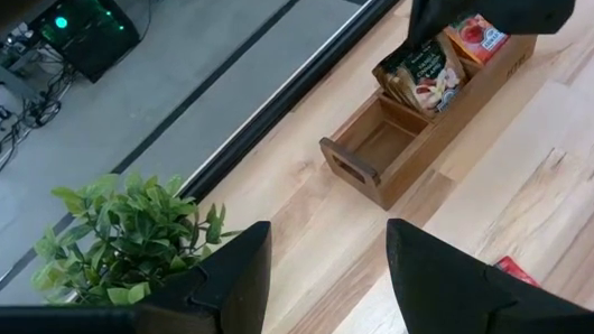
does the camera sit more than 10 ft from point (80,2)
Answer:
no
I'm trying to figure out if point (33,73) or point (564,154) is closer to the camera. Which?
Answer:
point (564,154)
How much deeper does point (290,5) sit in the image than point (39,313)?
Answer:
7.0 ft
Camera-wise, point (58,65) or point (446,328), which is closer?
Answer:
point (446,328)
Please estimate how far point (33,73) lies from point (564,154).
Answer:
10.7 ft
